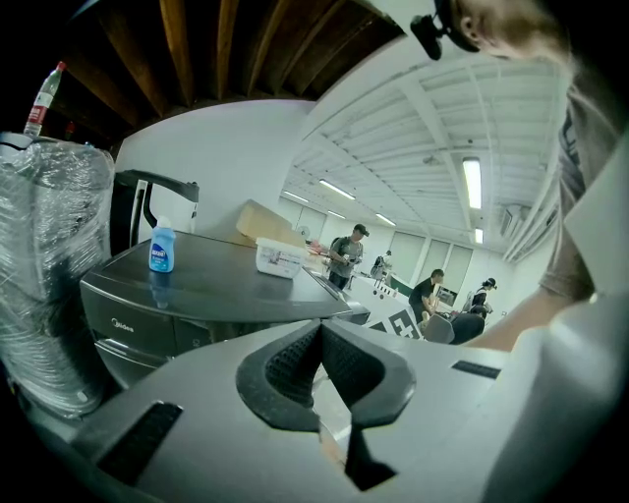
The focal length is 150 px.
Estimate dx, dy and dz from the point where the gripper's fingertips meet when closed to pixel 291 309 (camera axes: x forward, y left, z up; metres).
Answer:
(0.179, 0.062, -0.071)

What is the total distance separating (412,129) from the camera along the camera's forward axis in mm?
1348

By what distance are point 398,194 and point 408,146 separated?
5.955 feet

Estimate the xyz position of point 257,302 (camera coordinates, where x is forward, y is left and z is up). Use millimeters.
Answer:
(274, 121, -105)

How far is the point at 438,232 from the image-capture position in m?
4.212

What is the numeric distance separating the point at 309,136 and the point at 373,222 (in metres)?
3.938

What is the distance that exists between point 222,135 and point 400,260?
18.335 ft

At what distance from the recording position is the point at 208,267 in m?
0.331

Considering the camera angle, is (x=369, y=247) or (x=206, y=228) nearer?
(x=206, y=228)

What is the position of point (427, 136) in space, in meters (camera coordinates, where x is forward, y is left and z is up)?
(1.331, -1.379, 1.434)

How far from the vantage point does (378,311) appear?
9.609 ft

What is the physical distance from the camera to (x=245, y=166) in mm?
1294

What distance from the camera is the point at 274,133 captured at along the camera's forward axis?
1.324 meters

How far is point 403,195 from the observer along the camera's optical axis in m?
3.312

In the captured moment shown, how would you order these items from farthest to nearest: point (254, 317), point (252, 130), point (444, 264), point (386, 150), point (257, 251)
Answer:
point (444, 264)
point (386, 150)
point (252, 130)
point (257, 251)
point (254, 317)

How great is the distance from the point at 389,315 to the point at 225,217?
1.595 meters

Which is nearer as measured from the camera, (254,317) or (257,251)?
(254,317)

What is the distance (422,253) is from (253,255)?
549.1 cm

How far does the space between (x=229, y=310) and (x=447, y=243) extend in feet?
20.224

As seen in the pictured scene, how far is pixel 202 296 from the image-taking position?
0.221 m

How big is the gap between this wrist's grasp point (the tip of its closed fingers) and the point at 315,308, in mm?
231

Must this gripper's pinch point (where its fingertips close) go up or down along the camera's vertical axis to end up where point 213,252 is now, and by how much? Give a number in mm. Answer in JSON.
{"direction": "up", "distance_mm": 42}

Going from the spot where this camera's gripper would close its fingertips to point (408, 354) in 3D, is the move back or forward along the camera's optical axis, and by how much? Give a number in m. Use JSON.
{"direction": "back", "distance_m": 0.056}

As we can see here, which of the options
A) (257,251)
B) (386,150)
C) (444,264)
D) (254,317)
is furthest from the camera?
(444,264)

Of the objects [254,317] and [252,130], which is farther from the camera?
[252,130]

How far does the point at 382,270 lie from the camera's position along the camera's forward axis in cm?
487.3

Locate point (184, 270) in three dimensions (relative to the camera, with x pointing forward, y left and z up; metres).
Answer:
(0.267, 0.302, -0.048)
